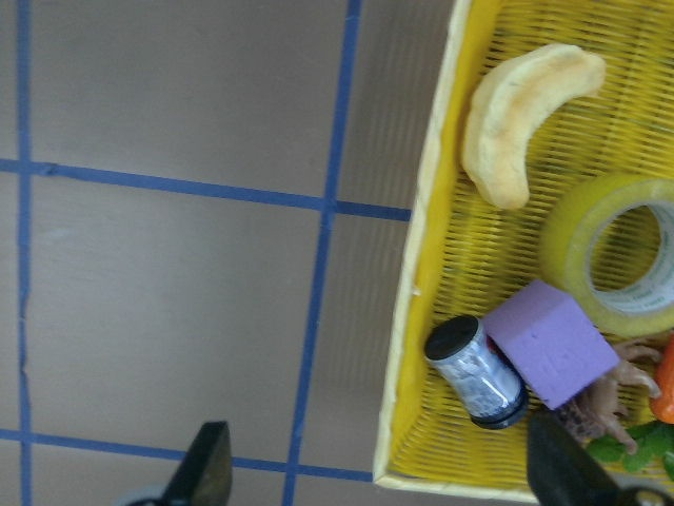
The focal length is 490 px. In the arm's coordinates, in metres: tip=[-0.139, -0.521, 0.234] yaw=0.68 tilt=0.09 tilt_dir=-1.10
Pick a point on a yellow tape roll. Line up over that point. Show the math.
Yellow tape roll: at (635, 310)
Where the gripper would land: (360, 273)
Gap right in the picture: about 0.192 m
Gap up in the picture: about -0.017 m
Picture right, in the arm's axes = (cos(yaw), sin(yaw)) = (cos(0.68), sin(0.68)) = (0.778, 0.629)
Picture up, in the arm's axes = (-sin(yaw), cos(yaw)) = (-0.629, 0.778)
Move = gap right * picture right + gap up * picture up = 0.192 * (0.778, 0.629) + (-0.017) * (-0.629, 0.778) = (0.160, 0.108) m
Goal = tip + move = (-0.139, -0.521) + (0.160, 0.108) = (0.021, -0.413) m
Distance to move = sqrt(0.160^2 + 0.108^2) = 0.193 m
Lined up to begin with (within 0.02 m)? 0.193 >= 0.02, so no
